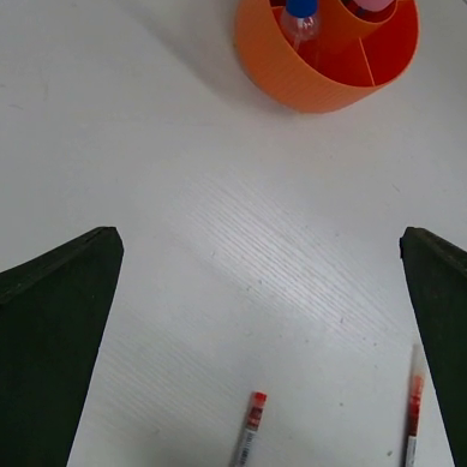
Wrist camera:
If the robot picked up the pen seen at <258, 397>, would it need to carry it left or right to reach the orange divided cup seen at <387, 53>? right
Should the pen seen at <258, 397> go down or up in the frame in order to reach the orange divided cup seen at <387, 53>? up
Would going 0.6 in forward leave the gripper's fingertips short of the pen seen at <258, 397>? yes
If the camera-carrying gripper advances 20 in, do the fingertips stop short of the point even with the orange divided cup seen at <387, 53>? no
